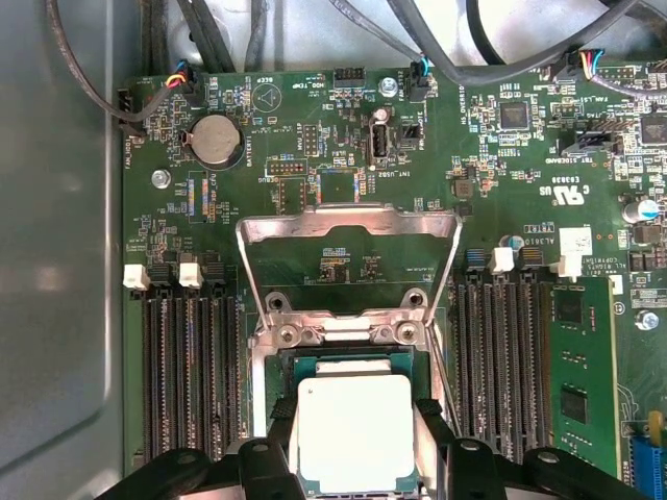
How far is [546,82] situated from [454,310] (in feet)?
0.337

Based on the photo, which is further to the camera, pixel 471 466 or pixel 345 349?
pixel 345 349

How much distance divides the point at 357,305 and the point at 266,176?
6.4cm

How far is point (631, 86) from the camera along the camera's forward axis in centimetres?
17.0

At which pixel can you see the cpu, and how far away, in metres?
(355, 429), 0.155 metres

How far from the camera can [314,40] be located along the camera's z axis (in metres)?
0.187

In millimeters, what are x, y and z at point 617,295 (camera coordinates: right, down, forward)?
(116, 16, 166)

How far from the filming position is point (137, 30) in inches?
7.20

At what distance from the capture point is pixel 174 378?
0.163m

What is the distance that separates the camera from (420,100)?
16.9 centimetres

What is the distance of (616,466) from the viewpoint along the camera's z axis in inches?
5.09

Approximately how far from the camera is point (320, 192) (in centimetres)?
16.9

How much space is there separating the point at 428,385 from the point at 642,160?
128 millimetres

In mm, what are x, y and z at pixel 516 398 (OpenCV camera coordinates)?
(73, 56, 161)

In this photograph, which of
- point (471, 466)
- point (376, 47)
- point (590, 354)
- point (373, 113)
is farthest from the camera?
point (376, 47)

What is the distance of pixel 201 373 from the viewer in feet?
0.535

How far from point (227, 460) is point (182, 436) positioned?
0.210 feet

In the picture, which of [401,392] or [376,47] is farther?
[376,47]
